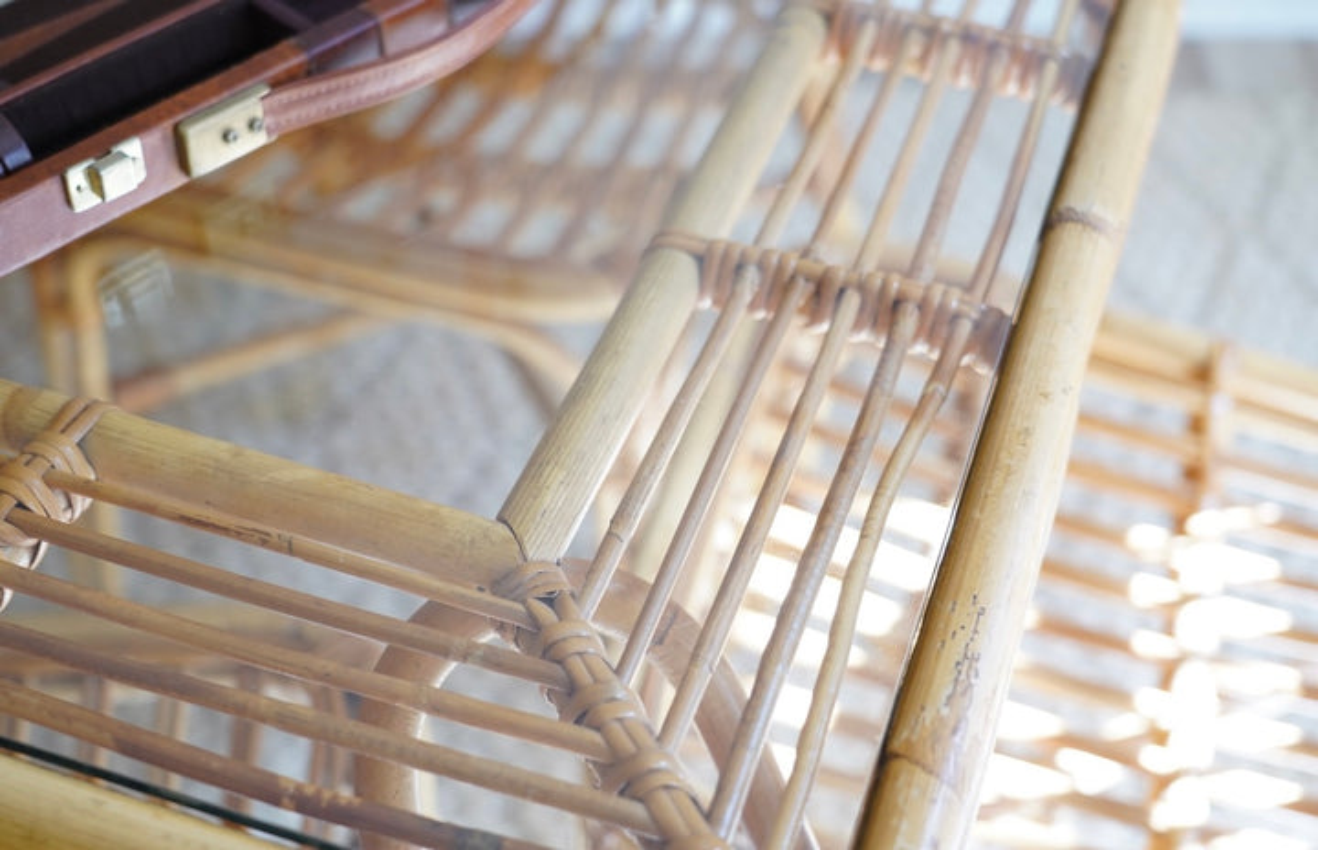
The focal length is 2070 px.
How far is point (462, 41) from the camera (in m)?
0.77
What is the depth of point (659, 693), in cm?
60.3
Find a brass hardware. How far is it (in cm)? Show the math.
Position in the image: (222, 132)
Edges: (182, 160), (268, 90)
Span in the image = sqrt((268 - 182)**2 + (160 - 90)**2) = 111 px
Physical span ~ 3.7 cm
Depth = focal length * physical span / span in the image = 2070 * 3.7 / 111 = 69.0 cm
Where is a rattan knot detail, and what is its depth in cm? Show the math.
Position in the image: (606, 708)
Edges: (518, 565), (694, 847)
Span in the image = sqrt((694 - 518)**2 + (847 - 565)**2) = 332 px
Physical span ~ 9.4 cm
Depth = focal length * physical span / span in the image = 2070 * 9.4 / 332 = 58.6 cm
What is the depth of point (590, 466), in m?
0.65
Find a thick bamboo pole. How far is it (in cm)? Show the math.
Position in the image: (659, 297)
Edges: (528, 555), (813, 11)
Span in the image = sqrt((813 - 528)**2 + (555 - 11)**2) = 614 px
Physical span ~ 20.5 cm
Depth = focal length * physical span / span in the image = 2070 * 20.5 / 614 = 69.1 cm
